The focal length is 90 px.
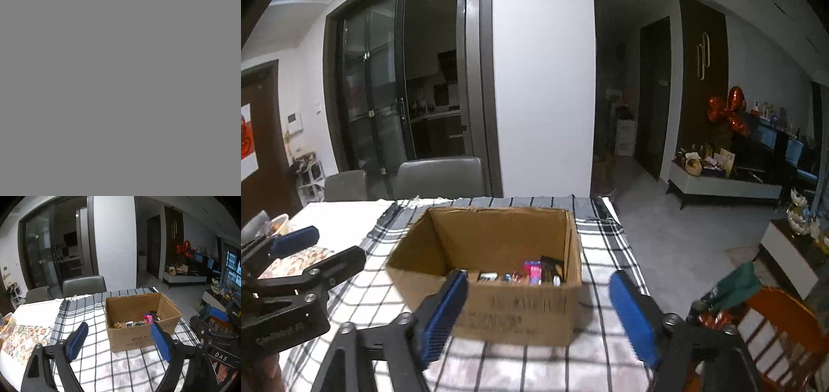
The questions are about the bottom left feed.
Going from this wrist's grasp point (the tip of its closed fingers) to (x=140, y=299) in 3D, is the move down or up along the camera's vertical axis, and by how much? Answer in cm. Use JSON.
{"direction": "up", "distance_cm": 3.3}

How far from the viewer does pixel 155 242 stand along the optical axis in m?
2.407

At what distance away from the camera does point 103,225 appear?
969 millimetres

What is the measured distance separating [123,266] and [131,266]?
0.125 m

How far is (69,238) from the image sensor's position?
2508mm

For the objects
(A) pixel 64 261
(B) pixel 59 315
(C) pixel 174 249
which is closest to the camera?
(B) pixel 59 315

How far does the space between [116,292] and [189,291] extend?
7.937ft

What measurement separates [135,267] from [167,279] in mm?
1257

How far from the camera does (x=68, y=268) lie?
2.888 meters

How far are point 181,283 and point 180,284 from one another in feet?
0.211

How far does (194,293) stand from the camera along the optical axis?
1.979m

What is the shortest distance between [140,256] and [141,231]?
1.053 metres

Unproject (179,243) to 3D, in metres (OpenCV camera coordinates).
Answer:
(1.658, -1.539, 1.824)

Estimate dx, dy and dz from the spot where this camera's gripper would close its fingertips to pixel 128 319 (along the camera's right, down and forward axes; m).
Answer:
(0.042, 0.060, 0.282)

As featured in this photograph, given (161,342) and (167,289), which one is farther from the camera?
(167,289)

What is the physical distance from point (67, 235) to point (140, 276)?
3.082 m

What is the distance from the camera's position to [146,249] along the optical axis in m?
3.114

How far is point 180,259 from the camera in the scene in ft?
6.821

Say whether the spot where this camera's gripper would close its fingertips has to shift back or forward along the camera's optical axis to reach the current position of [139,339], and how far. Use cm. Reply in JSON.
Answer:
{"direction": "forward", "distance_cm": 13.6}

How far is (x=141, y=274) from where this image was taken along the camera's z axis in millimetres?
3114

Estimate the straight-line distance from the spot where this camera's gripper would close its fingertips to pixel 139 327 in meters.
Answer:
0.116

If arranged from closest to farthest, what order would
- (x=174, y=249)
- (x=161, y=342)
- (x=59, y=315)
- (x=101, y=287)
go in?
(x=161, y=342), (x=59, y=315), (x=101, y=287), (x=174, y=249)

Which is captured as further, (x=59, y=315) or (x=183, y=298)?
(x=183, y=298)

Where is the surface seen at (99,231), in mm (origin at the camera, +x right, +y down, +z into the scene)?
(-269, -932, 1012)

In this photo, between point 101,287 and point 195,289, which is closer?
point 101,287

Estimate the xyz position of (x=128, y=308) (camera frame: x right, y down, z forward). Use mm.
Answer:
(36, 42, 379)

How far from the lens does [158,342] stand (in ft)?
0.302
